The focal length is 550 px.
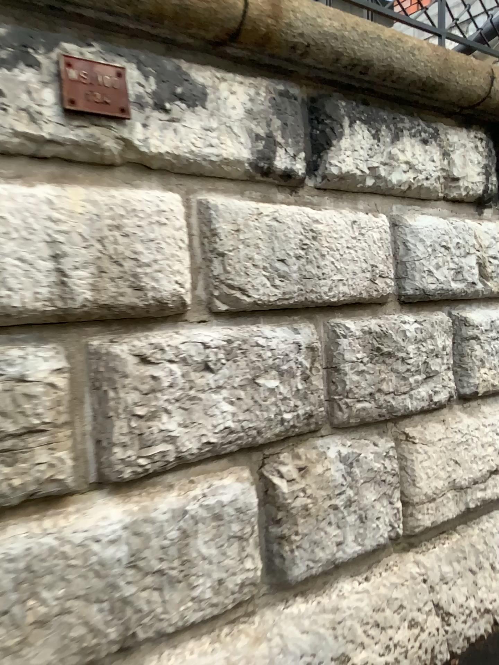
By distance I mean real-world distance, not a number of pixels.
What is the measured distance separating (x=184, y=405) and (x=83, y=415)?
11.1 inches

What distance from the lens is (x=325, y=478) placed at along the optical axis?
188 cm

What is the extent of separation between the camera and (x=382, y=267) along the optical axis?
6.99ft

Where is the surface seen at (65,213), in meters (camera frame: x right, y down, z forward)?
(-0.48, -0.29, 1.43)

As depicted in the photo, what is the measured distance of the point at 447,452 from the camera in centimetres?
228

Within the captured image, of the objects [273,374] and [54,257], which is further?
[273,374]

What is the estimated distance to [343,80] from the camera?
6.80 feet

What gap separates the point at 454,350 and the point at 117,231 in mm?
1570

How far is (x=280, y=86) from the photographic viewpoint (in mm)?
1916

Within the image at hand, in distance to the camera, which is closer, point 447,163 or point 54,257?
point 54,257

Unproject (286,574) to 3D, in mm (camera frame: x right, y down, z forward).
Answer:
(121, 807, 1783)

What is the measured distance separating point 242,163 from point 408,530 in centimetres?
153

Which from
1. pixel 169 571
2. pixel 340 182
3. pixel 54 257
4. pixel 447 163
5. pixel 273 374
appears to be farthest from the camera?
pixel 447 163

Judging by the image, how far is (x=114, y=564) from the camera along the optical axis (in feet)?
4.75

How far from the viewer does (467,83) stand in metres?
2.27

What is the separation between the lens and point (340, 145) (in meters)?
2.04

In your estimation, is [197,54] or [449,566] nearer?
[197,54]

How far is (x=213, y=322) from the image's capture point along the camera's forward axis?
1750 millimetres

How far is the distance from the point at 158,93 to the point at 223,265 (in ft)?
1.77

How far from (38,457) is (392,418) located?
4.46 ft

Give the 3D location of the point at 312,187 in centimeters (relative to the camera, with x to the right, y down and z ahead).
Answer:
(23, -51, 201)

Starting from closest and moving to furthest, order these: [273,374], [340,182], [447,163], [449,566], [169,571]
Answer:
[169,571] < [273,374] < [340,182] < [449,566] < [447,163]

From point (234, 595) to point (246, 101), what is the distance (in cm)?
157
